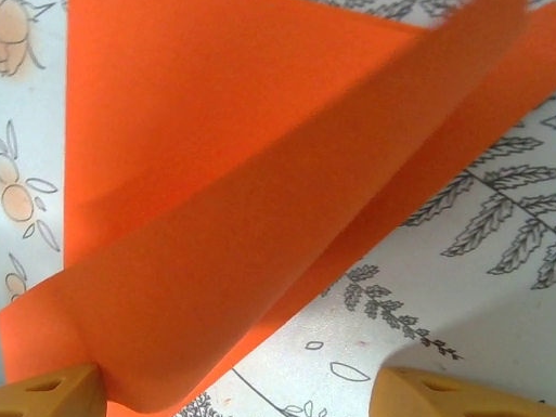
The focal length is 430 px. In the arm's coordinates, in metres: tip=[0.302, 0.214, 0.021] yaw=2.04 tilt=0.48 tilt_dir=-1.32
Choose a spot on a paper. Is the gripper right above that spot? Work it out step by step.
Paper: pixel (172, 232)
Where the gripper would land: (262, 358)
Gap right in the image ≈ -0.015 m
Gap up in the image ≈ 0.034 m
Image right, in the arm's axes = (cos(yaw), sin(yaw)) = (cos(2.04), sin(2.04)) = (-0.452, 0.892)
Image up, in the arm's axes = (-sin(yaw), cos(yaw)) = (-0.892, -0.452)
Move = gap right * image right + gap up * image up = -0.015 * (-0.452, 0.892) + 0.034 * (-0.892, -0.452) = (-0.024, -0.029) m
Target = tip + move = (0.302, 0.214) + (-0.024, -0.029) = (0.278, 0.185) m
Distance to move = sqrt((-0.024)^2 + (-0.029)^2) = 0.038 m
Lined up (within 0.02 m)? 0.038 >= 0.02, so no
